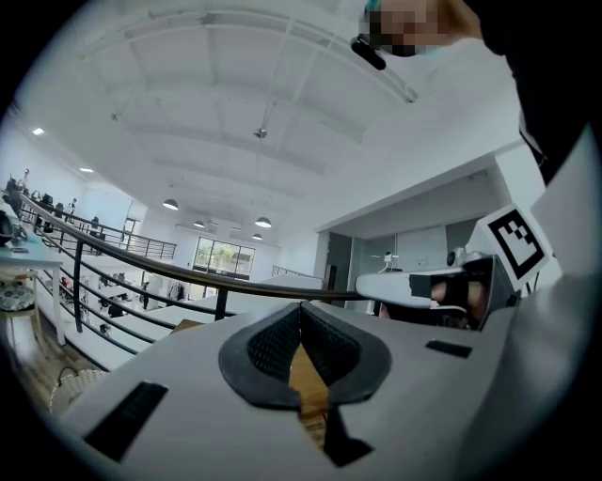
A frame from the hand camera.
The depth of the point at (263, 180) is four hundred sixteen centimetres.
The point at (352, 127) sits two hundred fourteen centimetres from the camera.
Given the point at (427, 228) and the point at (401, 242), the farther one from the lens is the point at (401, 242).
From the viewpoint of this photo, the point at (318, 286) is two hundred sixty-two centimetres away.
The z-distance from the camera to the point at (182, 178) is three hundred eighty-eight centimetres.
